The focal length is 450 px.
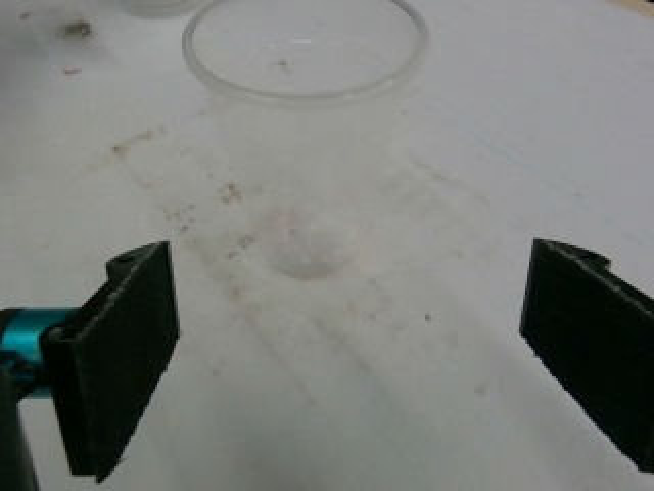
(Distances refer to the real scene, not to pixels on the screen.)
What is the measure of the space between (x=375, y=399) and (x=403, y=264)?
0.060 metres

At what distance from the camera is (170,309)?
3.93 inches

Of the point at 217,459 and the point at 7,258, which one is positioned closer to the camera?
the point at 217,459

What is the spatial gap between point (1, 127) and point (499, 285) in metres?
0.274

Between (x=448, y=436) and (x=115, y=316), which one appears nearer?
(x=115, y=316)

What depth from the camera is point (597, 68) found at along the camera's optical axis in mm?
289

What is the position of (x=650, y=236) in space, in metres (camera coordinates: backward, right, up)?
(-0.207, 0.145, 0.004)

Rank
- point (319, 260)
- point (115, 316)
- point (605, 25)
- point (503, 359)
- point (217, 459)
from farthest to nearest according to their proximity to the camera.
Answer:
point (605, 25) > point (319, 260) > point (503, 359) > point (217, 459) > point (115, 316)

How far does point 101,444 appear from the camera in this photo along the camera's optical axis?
0.218ft

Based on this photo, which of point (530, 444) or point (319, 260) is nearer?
point (530, 444)

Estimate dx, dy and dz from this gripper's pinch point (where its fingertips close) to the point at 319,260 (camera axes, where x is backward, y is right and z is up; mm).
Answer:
(-80, -6, 0)

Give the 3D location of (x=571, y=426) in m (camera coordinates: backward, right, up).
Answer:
(-0.155, 0.083, -0.062)

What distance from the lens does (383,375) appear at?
164mm

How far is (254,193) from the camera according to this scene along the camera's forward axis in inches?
8.49

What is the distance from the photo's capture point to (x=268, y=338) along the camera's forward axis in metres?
0.170

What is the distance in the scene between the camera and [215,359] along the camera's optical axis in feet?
0.540

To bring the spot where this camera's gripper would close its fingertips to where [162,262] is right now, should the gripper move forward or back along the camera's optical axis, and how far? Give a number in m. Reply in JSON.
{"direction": "back", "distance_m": 0.018}

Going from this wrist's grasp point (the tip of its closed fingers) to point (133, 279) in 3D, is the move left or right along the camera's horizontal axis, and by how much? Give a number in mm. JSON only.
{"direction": "left", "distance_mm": 38}

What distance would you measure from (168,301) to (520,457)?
12.4 centimetres

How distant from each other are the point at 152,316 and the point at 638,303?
0.286ft

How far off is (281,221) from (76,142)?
0.419 ft

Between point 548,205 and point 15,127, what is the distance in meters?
0.287

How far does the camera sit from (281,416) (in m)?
0.153

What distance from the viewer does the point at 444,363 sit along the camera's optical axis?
0.548ft

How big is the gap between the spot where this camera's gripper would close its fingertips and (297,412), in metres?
0.067

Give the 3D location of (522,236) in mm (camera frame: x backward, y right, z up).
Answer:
(-204, 87, 4)

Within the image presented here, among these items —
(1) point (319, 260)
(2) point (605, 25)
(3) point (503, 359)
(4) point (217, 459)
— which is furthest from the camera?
(2) point (605, 25)
